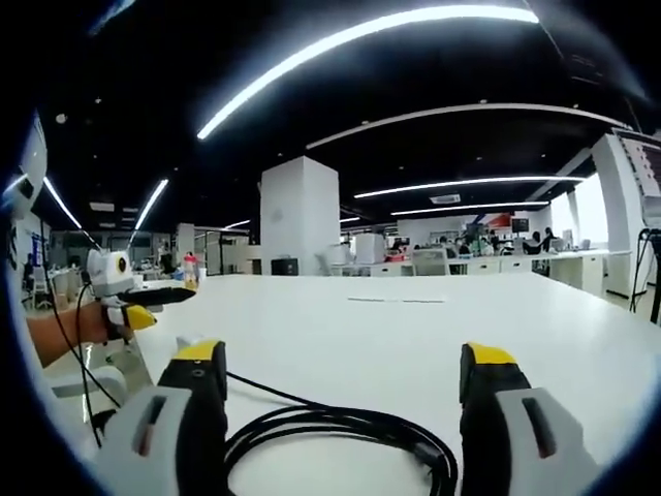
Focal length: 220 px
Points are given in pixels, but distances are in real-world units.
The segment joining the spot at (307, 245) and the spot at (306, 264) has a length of twenty-nine centimetres.
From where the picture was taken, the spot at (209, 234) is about five hundred sixty-one centimetres away.
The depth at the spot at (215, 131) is two hundred forty-three centimetres.
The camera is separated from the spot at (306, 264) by three hundred thirty-eight centimetres.
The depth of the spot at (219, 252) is five hundred forty-eight centimetres.
